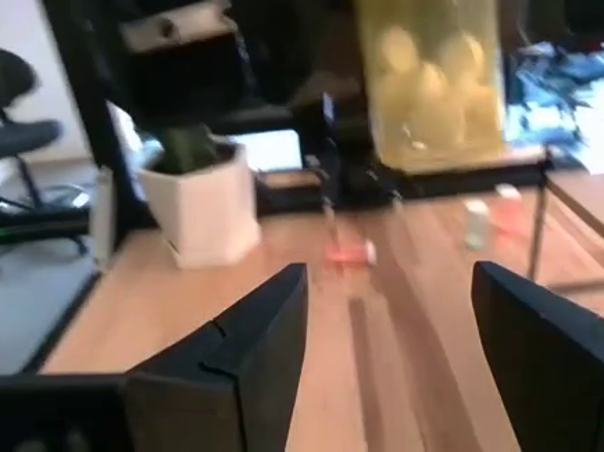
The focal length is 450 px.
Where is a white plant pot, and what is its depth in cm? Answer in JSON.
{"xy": [202, 201], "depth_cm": 54.6}
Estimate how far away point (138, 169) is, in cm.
54.8
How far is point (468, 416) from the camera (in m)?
0.38
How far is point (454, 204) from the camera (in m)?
0.71
